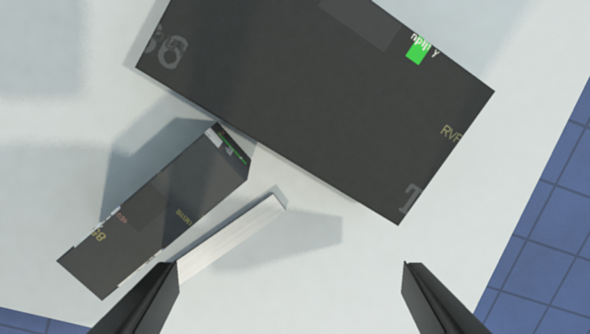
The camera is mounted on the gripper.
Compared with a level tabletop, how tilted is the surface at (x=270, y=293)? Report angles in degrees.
0
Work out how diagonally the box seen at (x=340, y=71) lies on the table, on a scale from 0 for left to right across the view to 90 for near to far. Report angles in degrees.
32
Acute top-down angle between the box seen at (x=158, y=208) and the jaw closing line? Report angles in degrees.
40
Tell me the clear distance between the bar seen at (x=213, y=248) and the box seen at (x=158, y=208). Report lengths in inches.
0.4
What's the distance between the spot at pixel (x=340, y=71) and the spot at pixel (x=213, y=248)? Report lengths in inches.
3.5
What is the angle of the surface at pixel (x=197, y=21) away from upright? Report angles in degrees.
90
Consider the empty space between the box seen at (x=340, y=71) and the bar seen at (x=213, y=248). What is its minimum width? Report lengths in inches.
0.8
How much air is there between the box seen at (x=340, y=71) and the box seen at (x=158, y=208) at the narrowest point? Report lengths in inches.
0.2
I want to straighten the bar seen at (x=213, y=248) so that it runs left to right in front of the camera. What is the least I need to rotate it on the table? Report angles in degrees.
35
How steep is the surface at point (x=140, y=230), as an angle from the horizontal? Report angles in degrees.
0
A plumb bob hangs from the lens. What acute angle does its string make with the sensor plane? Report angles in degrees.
76
